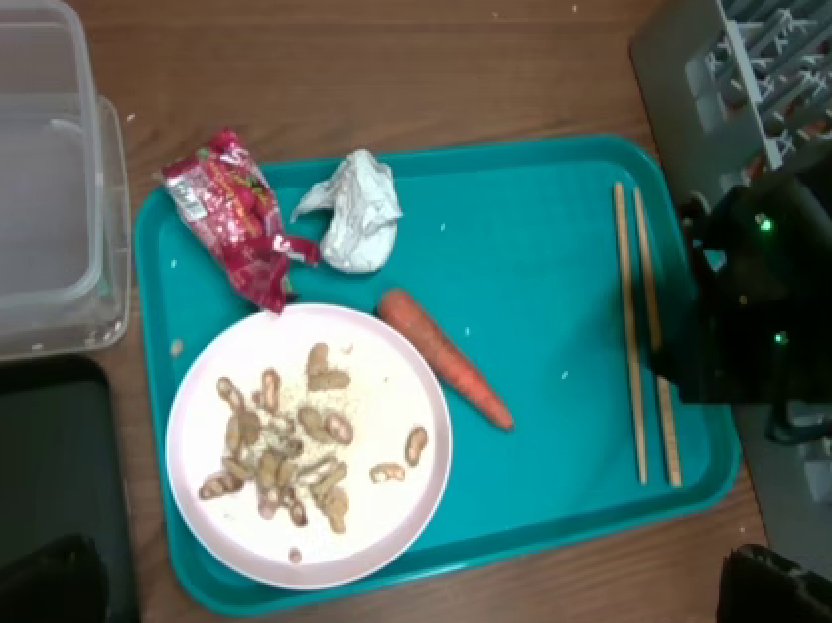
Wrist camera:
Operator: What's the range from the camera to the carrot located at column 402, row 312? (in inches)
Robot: It's 17.7 in away.
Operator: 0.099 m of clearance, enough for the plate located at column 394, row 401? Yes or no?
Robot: No.
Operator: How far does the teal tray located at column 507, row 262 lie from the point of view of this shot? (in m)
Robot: Its depth is about 0.500 m.
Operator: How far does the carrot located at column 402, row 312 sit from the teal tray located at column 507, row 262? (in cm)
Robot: Close to 10.3 cm.
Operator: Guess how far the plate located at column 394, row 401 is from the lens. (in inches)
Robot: It's roughly 17.8 in from the lens.
